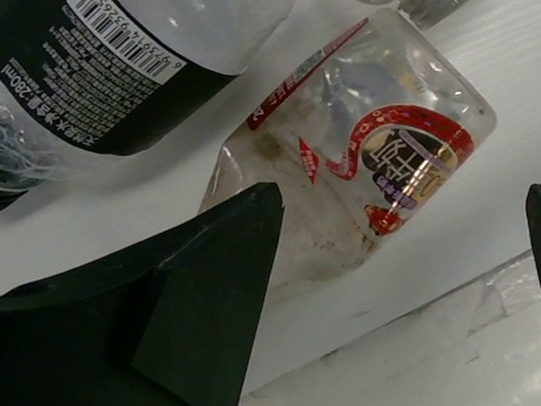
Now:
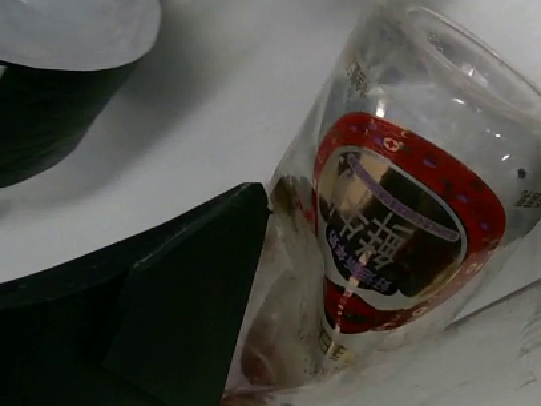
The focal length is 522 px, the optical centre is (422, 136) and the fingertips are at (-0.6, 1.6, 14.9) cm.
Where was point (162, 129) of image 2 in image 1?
[209, 137]
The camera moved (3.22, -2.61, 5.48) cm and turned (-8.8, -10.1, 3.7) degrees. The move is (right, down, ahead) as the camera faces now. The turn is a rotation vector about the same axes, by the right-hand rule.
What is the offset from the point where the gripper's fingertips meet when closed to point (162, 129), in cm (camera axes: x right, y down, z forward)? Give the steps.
Same point in image 1: (209, 137)
Lens distortion: small
Corrected for the turn = (209, 137) rotated by (8.8, 10.1, -3.7) degrees = (307, 69)
Disparity in x = 307 - 162 = 145 px
Pixels from centre = 307 - 422 = -115 px
Depth = (focal length * move right - pixels from centre * move ahead) / disparity = (522 * 3.22 - (-115) * 5.48) / 145 = (1680.84 - (-630.2)) / 145 = 2311.04 / 145 = 15.9 cm
Right of the camera = (x - centre x) * depth / focal length = (162 - 422) * 15.9 / 522 = -7.9 cm
Down from the camera = (y - centre y) * depth / focal length = (129 - 136) * 15.9 / 522 = -0.2 cm
Offset = (right, down, depth) - fingertips = (-7.9, -0.2, 15.9) - (-0.6, 1.6, 14.9) = (-7.3, -1.8, 1.0) cm
Is that point where the fingertips would close? no
